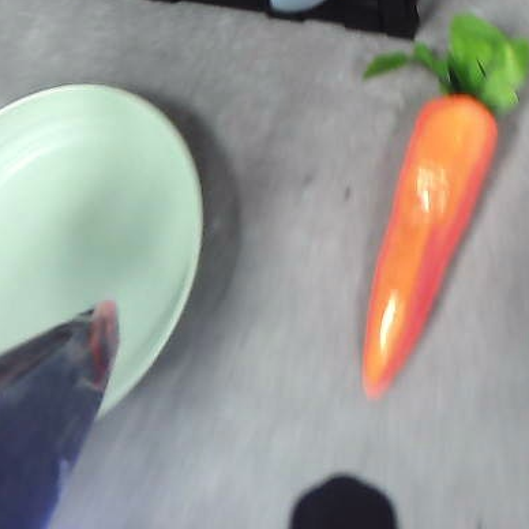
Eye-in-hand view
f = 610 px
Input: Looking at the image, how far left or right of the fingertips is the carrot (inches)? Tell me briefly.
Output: Something like 2.2 in to the right.
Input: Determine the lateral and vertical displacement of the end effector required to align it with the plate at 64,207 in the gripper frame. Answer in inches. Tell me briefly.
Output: Move 6.4 in to the left and 2.7 in down.
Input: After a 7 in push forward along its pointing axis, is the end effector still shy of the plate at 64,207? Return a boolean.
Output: true
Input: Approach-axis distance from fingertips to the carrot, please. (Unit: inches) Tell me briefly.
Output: Approx. 6.2 in.
